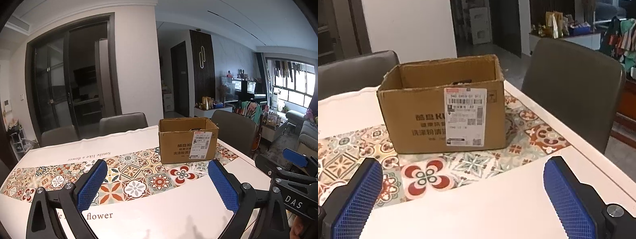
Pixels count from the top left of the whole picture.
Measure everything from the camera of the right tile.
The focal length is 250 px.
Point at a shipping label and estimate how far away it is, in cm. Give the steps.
Position in the image: (465, 117)
Edges: (444, 116), (485, 117)
Size in pixels = sqrt((485 - 444)**2 + (117 - 116)**2) = 41 px
True size ~ 7.3 cm
Depth = focal length * true size / size in pixels = 250 * 7.3 / 41 = 44.5 cm
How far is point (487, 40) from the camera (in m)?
3.887
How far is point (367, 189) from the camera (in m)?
0.096
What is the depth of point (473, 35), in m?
3.827
